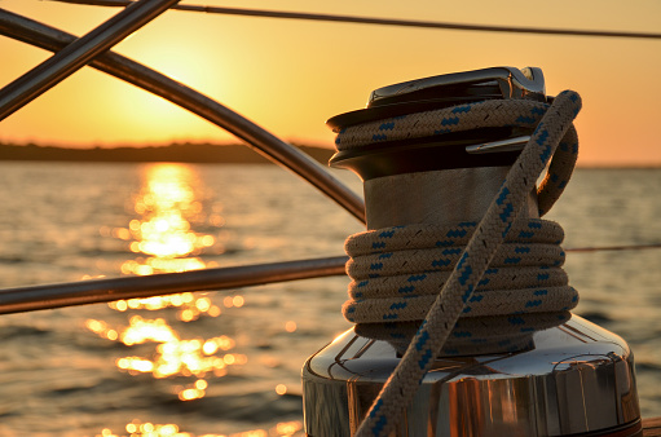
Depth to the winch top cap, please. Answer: about 591 millimetres
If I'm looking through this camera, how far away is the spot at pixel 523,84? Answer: about 599 millimetres
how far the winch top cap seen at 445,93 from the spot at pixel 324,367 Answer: about 144 millimetres
